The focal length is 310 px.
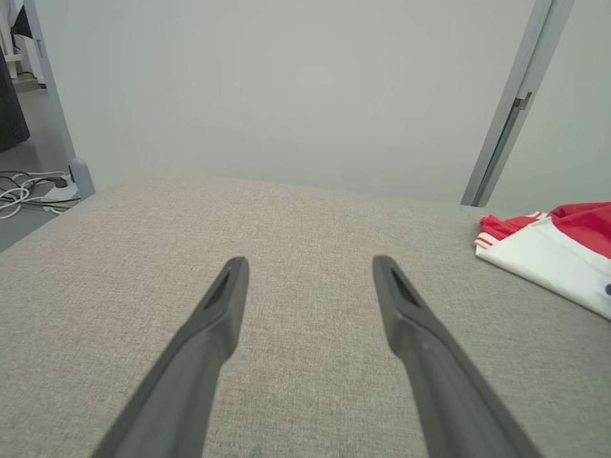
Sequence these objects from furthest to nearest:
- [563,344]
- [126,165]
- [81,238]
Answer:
[126,165]
[81,238]
[563,344]

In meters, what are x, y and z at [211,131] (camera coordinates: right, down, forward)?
(-0.211, -0.218, 0.724)

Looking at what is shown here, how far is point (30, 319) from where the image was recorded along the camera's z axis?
22.0 cm

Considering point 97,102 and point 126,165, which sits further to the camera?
point 126,165

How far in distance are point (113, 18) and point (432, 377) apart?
32.59 inches

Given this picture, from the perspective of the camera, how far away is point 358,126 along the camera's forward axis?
67.6 centimetres

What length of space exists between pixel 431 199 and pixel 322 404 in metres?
0.65

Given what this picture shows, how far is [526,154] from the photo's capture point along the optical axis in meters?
0.67

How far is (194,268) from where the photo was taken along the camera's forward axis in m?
0.27

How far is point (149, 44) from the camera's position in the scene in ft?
2.13

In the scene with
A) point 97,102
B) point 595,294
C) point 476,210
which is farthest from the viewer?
point 97,102

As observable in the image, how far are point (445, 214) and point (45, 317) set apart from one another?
0.42 m

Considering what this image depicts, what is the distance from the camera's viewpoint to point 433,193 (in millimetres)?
726

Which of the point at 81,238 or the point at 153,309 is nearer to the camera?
the point at 153,309

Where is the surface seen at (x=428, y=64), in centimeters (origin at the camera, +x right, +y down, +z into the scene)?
(23.7, -31.7, 60.1)

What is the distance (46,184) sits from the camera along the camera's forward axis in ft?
3.85

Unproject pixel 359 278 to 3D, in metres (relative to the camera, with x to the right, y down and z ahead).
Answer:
(0.047, 0.044, 0.268)

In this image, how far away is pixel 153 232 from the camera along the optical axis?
31.9 centimetres

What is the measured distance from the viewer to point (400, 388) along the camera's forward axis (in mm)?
185

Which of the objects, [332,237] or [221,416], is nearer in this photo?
[221,416]

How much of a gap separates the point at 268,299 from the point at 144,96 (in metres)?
0.66

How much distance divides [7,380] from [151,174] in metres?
0.69

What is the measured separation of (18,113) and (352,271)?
76.74 inches
